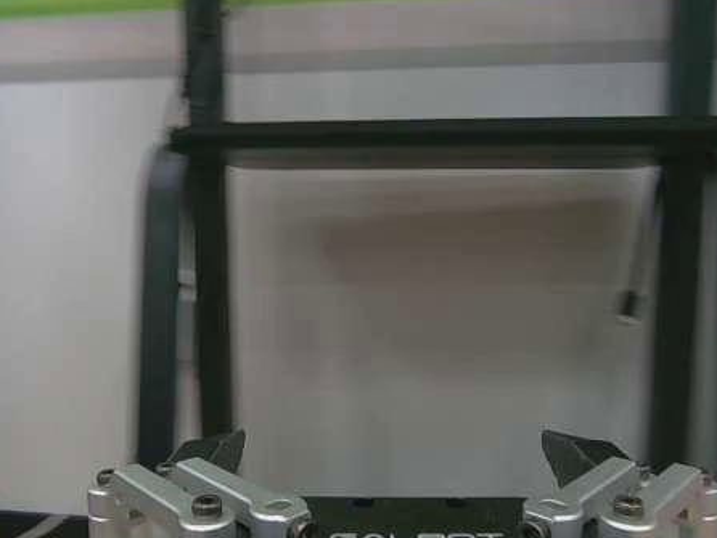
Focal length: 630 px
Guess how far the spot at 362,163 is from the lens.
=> around 64.8 cm
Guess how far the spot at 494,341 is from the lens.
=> around 80.3 cm
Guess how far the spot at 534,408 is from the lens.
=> around 80.4 cm
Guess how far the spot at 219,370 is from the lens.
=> around 71.3 cm
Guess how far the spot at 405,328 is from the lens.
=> around 81.8 cm
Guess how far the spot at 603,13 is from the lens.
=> around 74.9 cm
